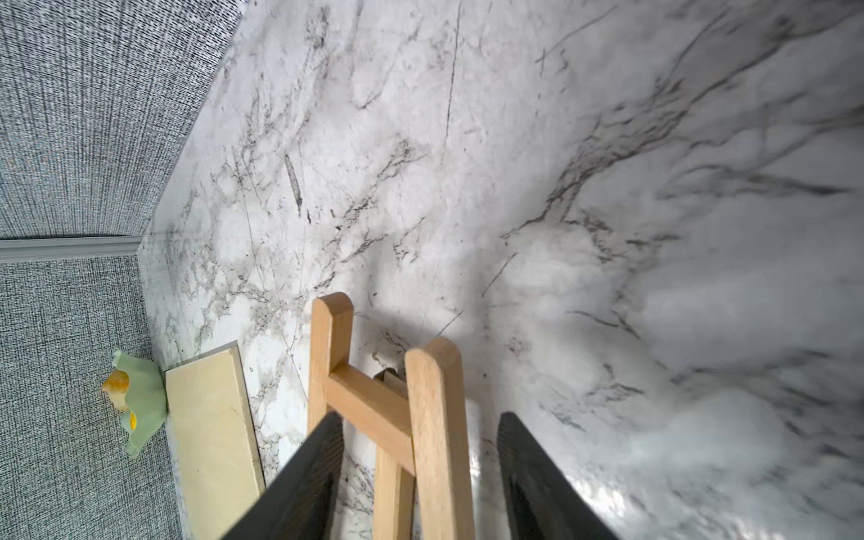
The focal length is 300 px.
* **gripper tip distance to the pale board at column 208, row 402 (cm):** 44.3
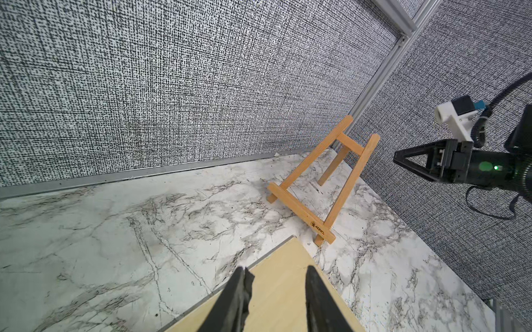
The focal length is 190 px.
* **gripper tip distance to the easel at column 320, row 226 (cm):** 34.5
